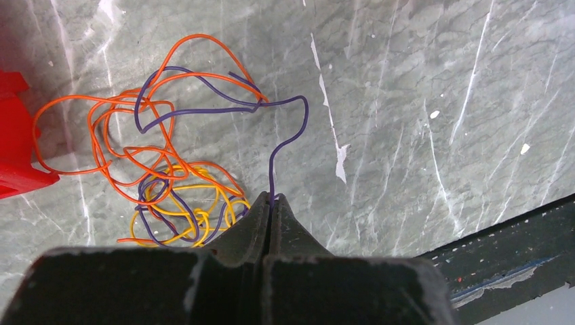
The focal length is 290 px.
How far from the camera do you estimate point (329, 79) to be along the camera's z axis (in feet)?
0.676

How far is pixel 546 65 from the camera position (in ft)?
0.784

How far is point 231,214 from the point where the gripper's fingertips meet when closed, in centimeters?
8.4

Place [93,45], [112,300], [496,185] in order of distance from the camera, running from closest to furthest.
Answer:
[112,300] < [93,45] < [496,185]

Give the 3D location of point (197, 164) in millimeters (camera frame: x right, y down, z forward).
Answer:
(-62, 0, 205)

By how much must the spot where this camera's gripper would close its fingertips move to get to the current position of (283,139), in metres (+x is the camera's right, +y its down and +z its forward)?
(0.003, -0.036, 0.064)

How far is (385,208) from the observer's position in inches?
9.98

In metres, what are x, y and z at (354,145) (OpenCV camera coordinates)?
(0.053, -0.014, 0.227)

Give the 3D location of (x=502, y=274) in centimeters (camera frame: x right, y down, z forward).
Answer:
(23.4, 12.0, 31.4)

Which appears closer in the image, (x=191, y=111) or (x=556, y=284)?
(x=191, y=111)

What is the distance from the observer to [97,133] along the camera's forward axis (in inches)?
7.33

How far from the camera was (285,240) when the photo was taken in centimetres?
8.6

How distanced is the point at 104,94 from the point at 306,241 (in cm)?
16.5

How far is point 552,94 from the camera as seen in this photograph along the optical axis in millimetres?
250

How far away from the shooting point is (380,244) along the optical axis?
0.870ft

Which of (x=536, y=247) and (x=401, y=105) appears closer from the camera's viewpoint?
(x=401, y=105)

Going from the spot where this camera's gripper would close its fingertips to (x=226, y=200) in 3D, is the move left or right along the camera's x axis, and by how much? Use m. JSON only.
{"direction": "left", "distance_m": 0.038}

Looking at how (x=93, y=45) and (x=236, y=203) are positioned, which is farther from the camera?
(x=236, y=203)

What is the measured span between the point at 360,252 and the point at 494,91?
176mm

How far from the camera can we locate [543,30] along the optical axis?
0.748 ft

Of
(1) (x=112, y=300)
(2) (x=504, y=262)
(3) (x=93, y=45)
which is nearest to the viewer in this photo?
(1) (x=112, y=300)

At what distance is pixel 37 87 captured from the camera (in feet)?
0.561

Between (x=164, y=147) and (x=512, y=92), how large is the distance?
0.912 ft

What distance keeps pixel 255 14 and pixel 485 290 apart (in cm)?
35.2

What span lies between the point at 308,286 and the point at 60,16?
208mm

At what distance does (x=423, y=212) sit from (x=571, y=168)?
0.530 ft

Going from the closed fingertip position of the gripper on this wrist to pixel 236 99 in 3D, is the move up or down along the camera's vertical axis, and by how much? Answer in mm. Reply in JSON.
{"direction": "up", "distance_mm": 61}
